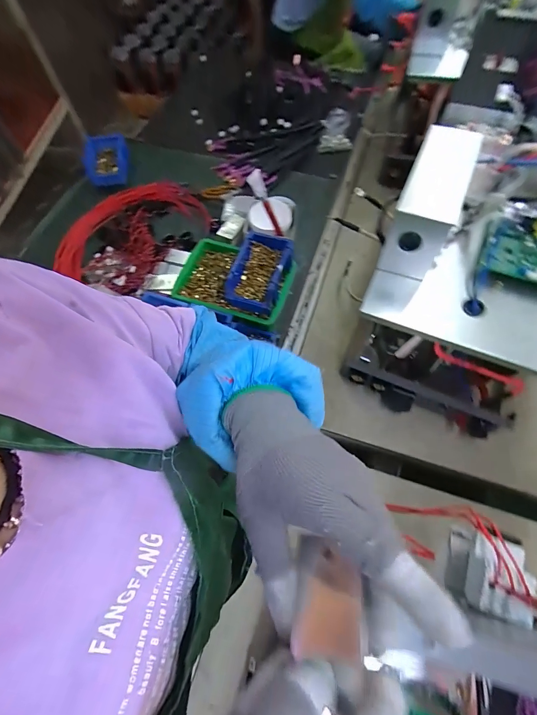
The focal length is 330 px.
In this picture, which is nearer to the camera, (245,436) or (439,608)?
(439,608)

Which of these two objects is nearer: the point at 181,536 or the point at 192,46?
the point at 181,536

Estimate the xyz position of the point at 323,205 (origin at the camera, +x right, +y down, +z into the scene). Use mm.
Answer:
(175, -488, 1072)

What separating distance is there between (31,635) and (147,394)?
0.470 feet

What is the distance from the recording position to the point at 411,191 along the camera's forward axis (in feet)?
1.51

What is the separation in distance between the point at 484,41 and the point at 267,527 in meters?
0.84

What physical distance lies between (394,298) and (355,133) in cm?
89.2

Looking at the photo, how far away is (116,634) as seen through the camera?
197 mm

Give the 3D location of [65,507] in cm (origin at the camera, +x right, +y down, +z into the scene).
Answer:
(-11.4, 8.4, 18.8)

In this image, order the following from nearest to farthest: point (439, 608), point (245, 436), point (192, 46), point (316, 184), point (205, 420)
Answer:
point (439, 608)
point (245, 436)
point (205, 420)
point (316, 184)
point (192, 46)

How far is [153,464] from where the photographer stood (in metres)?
0.24

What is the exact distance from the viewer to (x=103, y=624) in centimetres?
19.2

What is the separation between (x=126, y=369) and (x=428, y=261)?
42.3 centimetres

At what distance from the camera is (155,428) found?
10.06 inches

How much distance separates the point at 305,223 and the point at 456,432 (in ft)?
2.00

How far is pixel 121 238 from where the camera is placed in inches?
33.38

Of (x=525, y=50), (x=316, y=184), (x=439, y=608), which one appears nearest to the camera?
(x=439, y=608)

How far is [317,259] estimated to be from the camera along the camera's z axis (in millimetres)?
887

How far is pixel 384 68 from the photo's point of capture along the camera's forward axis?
3.768 ft

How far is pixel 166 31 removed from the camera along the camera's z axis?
198.0 centimetres

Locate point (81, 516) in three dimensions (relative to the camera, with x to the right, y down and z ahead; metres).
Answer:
(-0.109, 0.093, 0.194)

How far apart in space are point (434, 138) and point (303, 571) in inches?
22.20

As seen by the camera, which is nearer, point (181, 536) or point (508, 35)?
point (181, 536)
